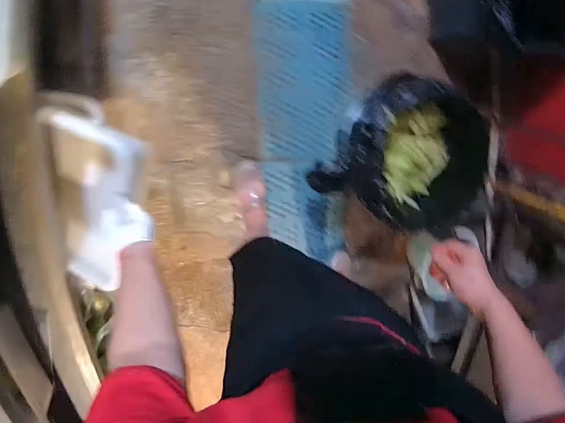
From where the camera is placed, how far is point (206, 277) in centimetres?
114.0

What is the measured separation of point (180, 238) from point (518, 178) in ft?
3.748

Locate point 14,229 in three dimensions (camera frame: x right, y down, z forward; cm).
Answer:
(-49.8, 5.0, 53.7)

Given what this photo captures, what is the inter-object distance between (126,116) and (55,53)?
0.286 metres

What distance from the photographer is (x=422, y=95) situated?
2.364ft

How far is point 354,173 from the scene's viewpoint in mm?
774

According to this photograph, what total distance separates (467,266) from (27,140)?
28.25 inches

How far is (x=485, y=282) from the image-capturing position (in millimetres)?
409

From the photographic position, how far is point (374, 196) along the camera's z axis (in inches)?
29.86

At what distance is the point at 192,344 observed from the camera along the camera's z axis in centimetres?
123.2

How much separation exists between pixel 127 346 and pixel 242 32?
0.870 metres

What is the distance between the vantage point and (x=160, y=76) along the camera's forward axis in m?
0.913

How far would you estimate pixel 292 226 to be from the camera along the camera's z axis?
1.136 metres

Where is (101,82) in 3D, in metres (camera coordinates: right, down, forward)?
(-0.508, -0.358, 0.874)

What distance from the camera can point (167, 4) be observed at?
2.778 feet

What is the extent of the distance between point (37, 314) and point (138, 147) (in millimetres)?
437

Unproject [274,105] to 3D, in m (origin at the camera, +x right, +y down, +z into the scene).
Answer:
(-0.020, -0.309, 1.019)

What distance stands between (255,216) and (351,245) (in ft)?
1.202
